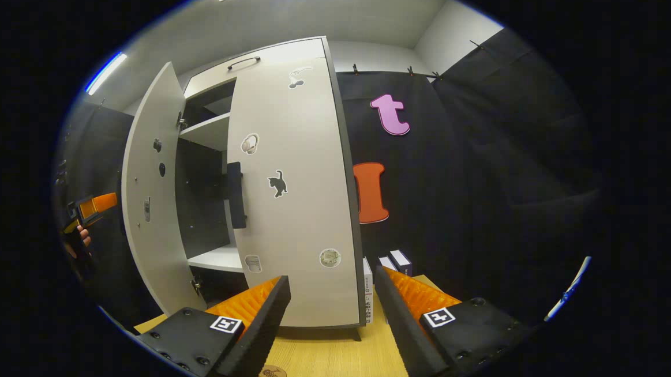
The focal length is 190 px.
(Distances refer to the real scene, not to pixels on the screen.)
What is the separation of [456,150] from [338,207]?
2.901ft

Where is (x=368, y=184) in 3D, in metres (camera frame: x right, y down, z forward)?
(0.152, -0.023, 0.825)

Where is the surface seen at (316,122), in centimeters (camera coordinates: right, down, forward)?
(-3.7, -15.4, 35.4)

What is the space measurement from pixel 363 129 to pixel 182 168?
31.04 inches

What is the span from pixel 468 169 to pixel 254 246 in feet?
3.339

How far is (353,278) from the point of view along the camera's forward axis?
13.07 inches

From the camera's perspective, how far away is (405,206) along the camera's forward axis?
0.842 metres

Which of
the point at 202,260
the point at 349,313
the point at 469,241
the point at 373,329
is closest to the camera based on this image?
the point at 349,313

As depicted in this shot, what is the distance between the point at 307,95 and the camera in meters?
0.360

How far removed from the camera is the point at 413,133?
0.859 metres

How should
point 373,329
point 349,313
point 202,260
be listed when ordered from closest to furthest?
point 349,313 < point 202,260 < point 373,329

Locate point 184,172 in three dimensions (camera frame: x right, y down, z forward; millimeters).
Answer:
(-468, -65, 435)

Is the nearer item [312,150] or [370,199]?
[312,150]

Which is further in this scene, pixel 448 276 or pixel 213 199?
pixel 448 276

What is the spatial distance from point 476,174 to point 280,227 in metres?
0.941

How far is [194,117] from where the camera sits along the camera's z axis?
0.455 m

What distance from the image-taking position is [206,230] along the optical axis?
0.524 metres

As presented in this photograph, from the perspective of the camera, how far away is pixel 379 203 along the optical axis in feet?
2.692

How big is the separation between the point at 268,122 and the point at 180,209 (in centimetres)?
39.2

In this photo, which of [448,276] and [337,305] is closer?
[337,305]

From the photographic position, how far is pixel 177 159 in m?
0.400

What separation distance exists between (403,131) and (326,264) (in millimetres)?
810

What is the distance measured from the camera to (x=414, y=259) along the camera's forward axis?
847mm
